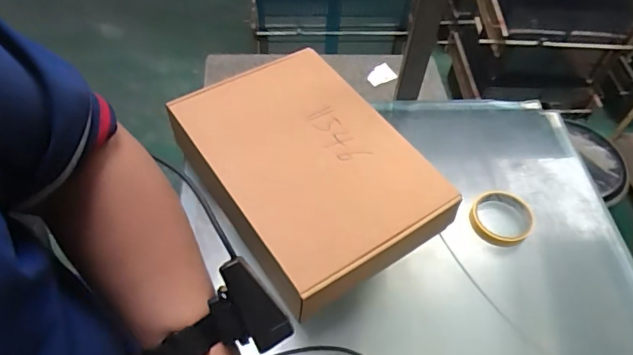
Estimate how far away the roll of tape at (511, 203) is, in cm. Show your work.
Endpoints: (469, 219), (534, 219)
Real span ~ 9.5 cm
Span in pixels = 534 - 469 = 65 px
Focal length ~ 480 px
Distance = focal length * real span / span in pixels = 480 * 9.5 / 65 = 70.2 cm
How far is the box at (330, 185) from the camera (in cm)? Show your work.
Endpoints: (245, 71), (382, 270)
Real span ~ 34.1 cm
Span in pixels = sqrt((382 - 245)**2 + (270 - 71)**2) = 242 px
Distance = focal length * real span / span in pixels = 480 * 34.1 / 242 = 67.6 cm
